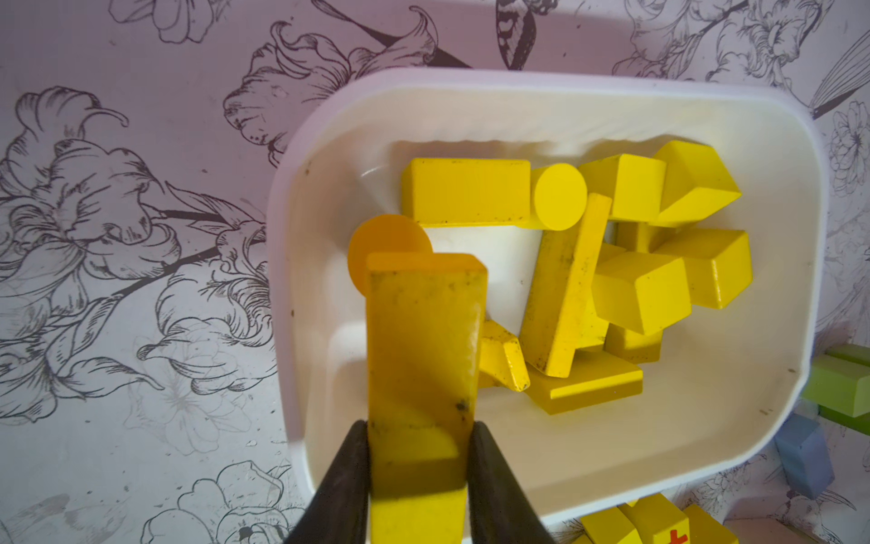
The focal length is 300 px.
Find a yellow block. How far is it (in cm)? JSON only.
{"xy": [427, 291], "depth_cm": 7.2}
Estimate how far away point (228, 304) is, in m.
0.151
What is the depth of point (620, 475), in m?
0.140
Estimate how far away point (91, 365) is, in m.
0.141
